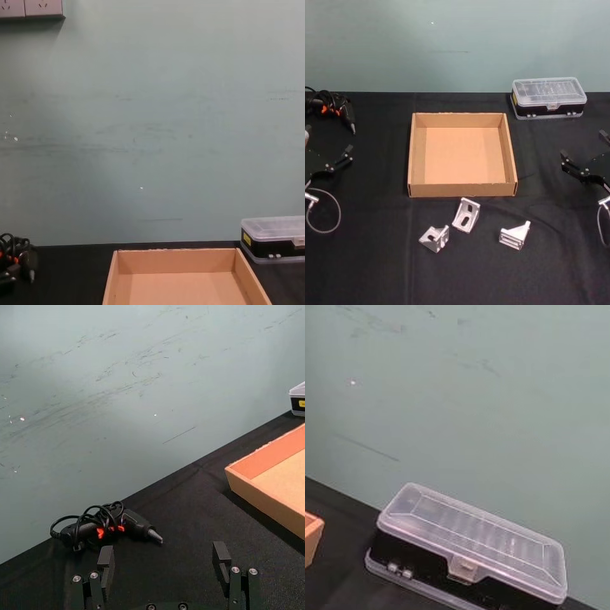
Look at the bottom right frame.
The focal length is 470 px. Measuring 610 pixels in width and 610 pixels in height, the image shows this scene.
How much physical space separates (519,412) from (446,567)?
0.368 metres

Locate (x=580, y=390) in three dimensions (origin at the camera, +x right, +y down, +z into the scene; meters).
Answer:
(0.159, -0.086, 0.652)

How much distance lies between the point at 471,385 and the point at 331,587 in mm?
421

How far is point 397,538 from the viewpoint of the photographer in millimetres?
348

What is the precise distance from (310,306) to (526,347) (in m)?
0.326

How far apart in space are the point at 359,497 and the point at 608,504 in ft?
1.263

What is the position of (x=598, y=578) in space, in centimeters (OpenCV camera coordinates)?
(21.2, 18.4, 71.6)

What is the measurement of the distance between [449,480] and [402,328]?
0.234 meters

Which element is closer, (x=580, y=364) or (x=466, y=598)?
(x=466, y=598)

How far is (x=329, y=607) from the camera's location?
1.009 ft

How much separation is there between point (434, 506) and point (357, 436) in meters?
0.377

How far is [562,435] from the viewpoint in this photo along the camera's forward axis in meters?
0.671

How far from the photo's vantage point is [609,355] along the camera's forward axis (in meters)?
0.633

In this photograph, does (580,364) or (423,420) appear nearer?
(580,364)

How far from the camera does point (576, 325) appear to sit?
63.4 cm

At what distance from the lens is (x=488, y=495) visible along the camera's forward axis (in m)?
0.719

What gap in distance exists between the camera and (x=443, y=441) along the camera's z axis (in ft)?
2.335

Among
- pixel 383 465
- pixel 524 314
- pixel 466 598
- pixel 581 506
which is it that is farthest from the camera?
pixel 383 465

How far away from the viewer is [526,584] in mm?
345

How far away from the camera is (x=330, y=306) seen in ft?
2.291

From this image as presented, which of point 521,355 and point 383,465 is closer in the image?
point 521,355

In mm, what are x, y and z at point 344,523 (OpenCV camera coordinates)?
(-103, 60, 415)

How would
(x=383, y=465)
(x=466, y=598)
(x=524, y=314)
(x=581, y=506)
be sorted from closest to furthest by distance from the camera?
(x=466, y=598) < (x=524, y=314) < (x=581, y=506) < (x=383, y=465)
